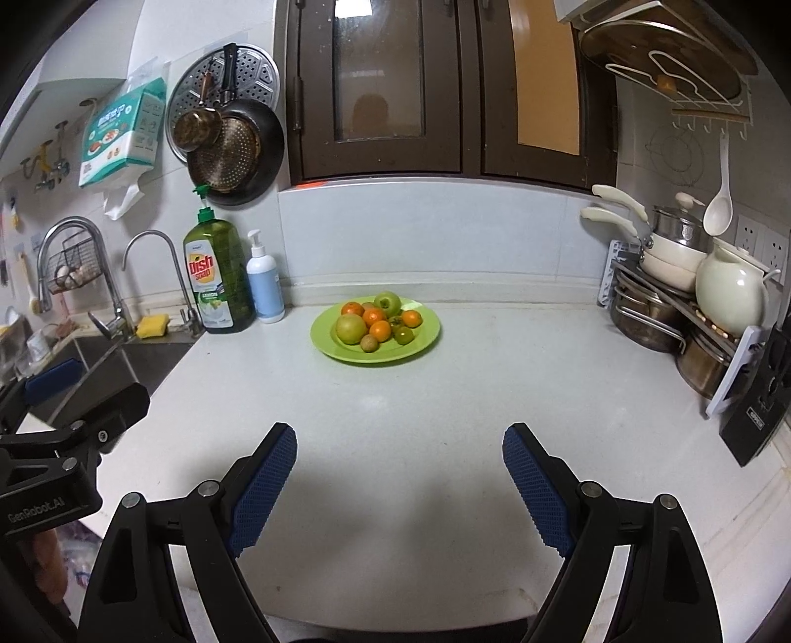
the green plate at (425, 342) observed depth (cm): 47.9
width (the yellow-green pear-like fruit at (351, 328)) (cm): 5.0
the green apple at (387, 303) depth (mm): 555
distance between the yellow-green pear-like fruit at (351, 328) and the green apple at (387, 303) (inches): 4.0
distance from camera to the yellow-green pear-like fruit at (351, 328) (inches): 19.0
